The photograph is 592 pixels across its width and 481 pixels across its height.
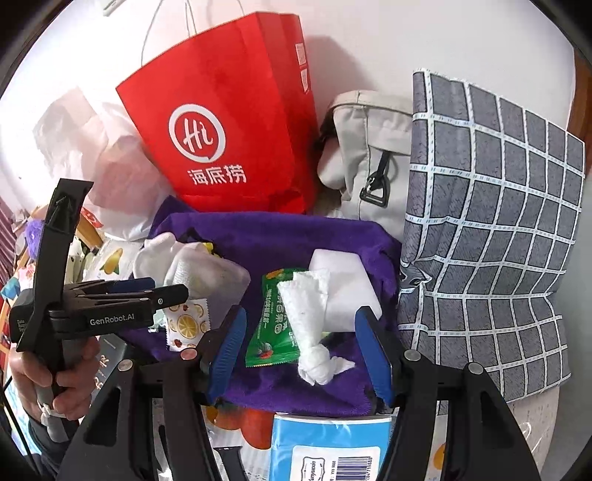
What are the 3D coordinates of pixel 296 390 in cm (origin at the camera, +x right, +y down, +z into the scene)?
(-0.3, 11.5, 16.4)

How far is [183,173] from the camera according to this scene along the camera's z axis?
11.32 inches

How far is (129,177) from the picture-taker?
28.3 centimetres

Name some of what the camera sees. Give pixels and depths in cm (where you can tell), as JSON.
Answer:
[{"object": "blue tissue pack", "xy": [329, 448]}, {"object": "white sponge block", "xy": [340, 292], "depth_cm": 18.3}, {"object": "knotted white tissue", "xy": [315, 333], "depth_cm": 16.1}, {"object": "grey backpack", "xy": [366, 148], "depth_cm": 22.1}, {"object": "red Haidilao paper bag", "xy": [222, 130], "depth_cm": 21.6}, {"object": "green snack packet", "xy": [274, 326], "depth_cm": 20.6}]

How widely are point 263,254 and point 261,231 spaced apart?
0.031 meters

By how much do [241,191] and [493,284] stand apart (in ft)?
1.102

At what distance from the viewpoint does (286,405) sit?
0.500ft

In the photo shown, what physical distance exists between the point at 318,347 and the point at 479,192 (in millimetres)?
182

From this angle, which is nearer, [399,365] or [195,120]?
[399,365]

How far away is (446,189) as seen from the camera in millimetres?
149

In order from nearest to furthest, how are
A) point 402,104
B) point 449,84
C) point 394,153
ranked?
1. point 449,84
2. point 402,104
3. point 394,153

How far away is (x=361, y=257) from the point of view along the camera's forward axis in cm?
23.9

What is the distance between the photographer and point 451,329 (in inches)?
7.20

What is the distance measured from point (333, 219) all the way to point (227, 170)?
0.147 m

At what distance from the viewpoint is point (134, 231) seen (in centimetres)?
33.5

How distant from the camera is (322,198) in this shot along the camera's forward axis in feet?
1.096

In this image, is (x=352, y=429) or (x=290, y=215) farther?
(x=290, y=215)

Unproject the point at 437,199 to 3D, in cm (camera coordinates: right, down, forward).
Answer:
(10.9, -4.1, 15.5)
